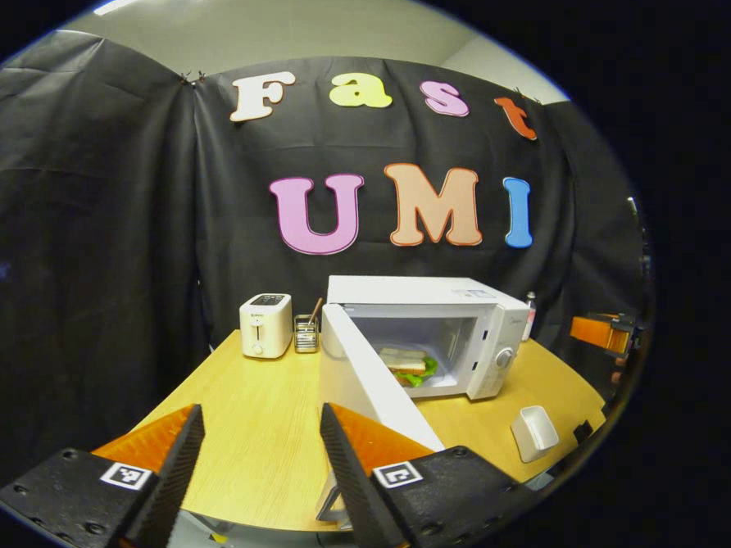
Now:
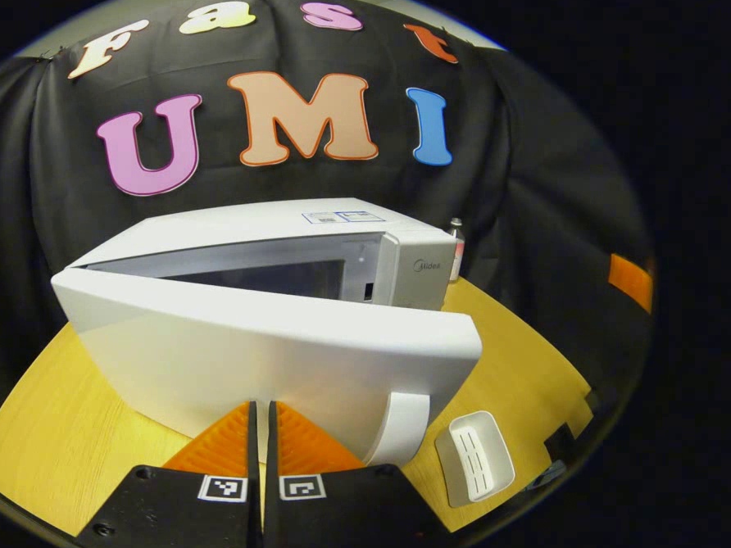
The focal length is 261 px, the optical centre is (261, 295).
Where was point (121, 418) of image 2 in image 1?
[311, 417]
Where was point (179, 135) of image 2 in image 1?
[344, 209]
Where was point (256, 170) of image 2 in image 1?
[398, 248]
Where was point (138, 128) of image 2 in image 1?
[309, 194]
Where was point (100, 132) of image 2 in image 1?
[272, 188]
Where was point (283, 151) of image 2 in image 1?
[420, 236]
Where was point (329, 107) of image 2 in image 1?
[452, 200]
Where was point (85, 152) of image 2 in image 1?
[252, 201]
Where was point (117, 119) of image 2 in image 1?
[289, 180]
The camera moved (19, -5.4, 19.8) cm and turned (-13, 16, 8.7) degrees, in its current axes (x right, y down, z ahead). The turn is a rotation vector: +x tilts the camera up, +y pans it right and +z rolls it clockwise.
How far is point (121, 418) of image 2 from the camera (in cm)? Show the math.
Match in image 1: (311, 417)
Lens distortion: too large to triangulate
Depth: about 29.3 cm
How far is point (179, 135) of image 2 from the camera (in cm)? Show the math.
Match in image 1: (344, 209)
Lens distortion: too large to triangulate
Depth: about 48.8 cm
